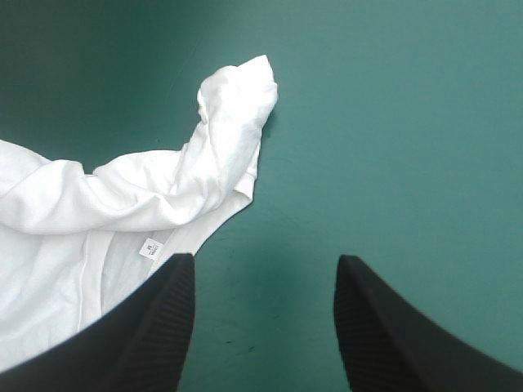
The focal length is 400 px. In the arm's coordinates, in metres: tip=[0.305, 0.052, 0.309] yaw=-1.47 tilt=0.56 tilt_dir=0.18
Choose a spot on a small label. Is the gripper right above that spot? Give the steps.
Small label: at (150, 247)
Going straight down, the gripper lands at: (272, 268)
Offset right in the image ≈ -0.102 m
Offset up in the image ≈ 0.014 m
Image right, in the arm's axes = (cos(yaw), sin(yaw)) = (cos(-1.47), sin(-1.47)) = (0.101, -0.995)
Image up, in the arm's axes = (-sin(yaw), cos(yaw)) = (0.995, 0.101)
Move = offset right × image right + offset up × image up = -0.102 × (0.101, -0.995) + 0.014 × (0.995, 0.101) = (0.004, 0.103) m
Goal = tip + move = (0.305, 0.052) + (0.004, 0.103) = (0.309, 0.155) m
Distance to move = √(0.004² + 0.103²) = 0.103 m
Lined up (within 0.02 m)? 0.103 ≥ 0.02, so no
